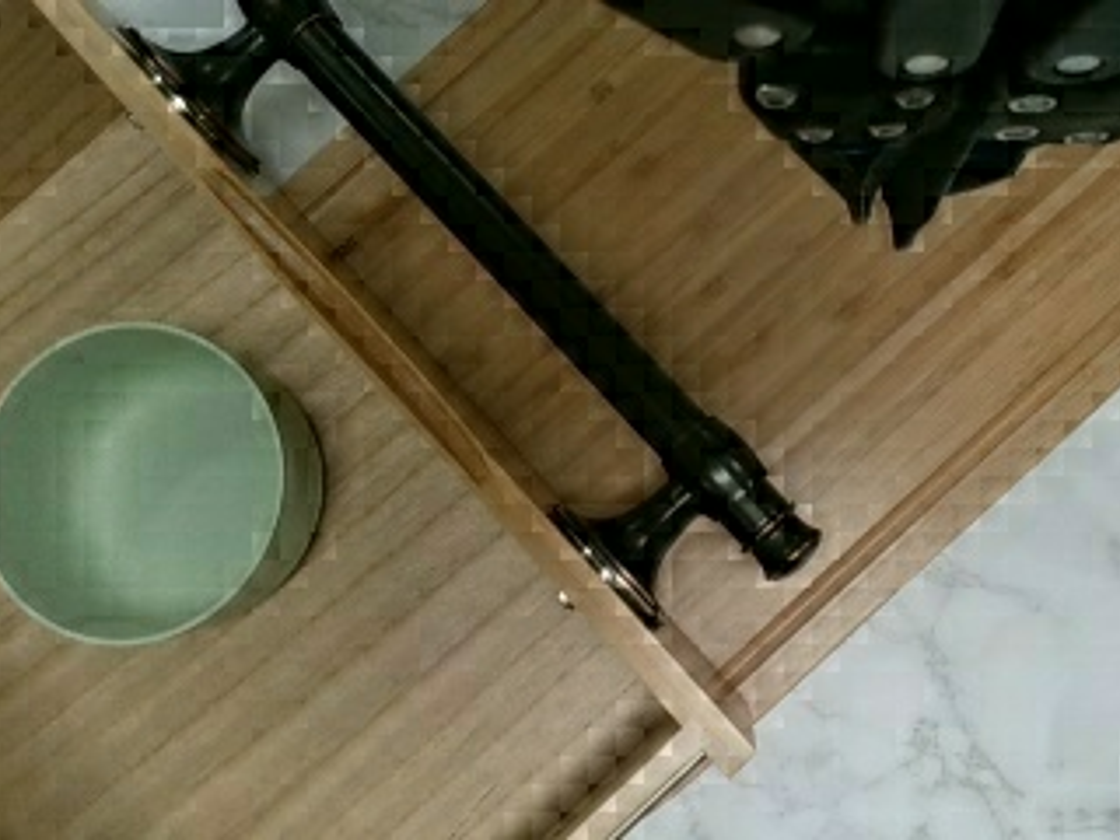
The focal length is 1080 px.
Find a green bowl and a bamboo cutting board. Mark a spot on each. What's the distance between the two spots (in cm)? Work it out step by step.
Green bowl: pixel (127, 481), depth ≈ 42.0 cm
Bamboo cutting board: pixel (967, 351), depth ≈ 43.6 cm
Offset across the image ≈ 33.4 cm
Depth offset = 43.6 − 42.0 = 1.6 cm
Distance = √(offset across the image² + depth offset²) = √(33.4² + 1.6²) = 33.4 cm
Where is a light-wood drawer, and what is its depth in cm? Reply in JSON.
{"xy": [351, 666], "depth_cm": 41.6}
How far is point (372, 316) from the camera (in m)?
0.367
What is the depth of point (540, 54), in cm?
45.6
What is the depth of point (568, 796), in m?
0.408
